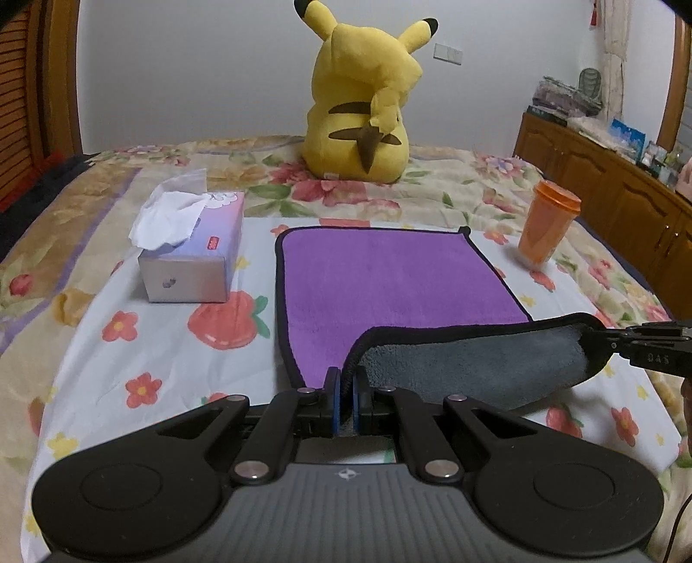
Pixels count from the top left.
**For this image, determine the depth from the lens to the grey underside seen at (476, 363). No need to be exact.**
20 cm.

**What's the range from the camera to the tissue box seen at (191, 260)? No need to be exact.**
27 cm.

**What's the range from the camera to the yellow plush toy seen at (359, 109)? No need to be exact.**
57 cm.

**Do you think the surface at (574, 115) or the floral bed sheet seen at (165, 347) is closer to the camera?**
The floral bed sheet seen at (165, 347).

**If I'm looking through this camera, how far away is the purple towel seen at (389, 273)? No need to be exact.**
38 cm.

